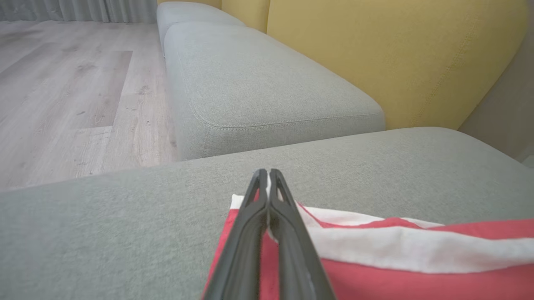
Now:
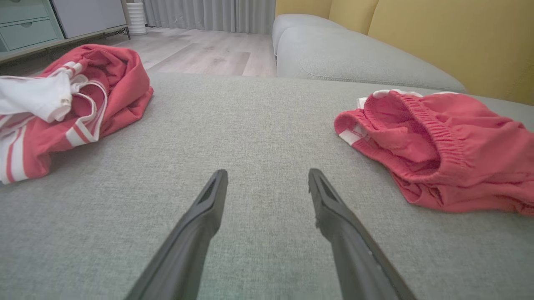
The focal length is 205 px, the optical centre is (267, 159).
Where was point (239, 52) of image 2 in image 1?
[116, 51]
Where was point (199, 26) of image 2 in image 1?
[55, 16]
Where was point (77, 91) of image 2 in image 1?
out of view
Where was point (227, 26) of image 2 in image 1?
[97, 15]
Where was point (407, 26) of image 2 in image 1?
[307, 27]
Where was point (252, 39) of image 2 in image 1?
[133, 32]
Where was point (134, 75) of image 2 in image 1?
out of view
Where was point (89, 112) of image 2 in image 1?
out of view
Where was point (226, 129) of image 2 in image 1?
out of view
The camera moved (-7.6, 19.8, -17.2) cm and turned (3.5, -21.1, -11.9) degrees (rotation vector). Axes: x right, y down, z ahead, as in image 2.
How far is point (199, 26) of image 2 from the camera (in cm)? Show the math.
Same point in image 1: (55, 16)
Lens distortion: too large to triangulate
Estimated depth ≈ 319.3 cm
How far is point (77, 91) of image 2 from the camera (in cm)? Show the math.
Same point in image 1: out of view, so can't triangulate
Estimated depth ≈ 18.8 cm
